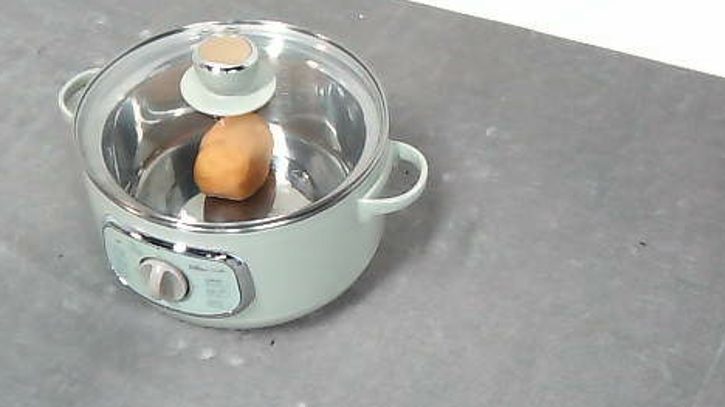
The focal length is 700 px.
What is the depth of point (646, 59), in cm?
78.4
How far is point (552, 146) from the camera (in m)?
0.703
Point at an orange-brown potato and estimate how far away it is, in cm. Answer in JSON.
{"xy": [234, 155], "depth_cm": 56.1}
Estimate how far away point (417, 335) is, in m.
0.574
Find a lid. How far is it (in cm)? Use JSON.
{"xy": [304, 82], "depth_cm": 58.1}
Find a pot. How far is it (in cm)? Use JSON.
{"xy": [304, 270], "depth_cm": 51.4}
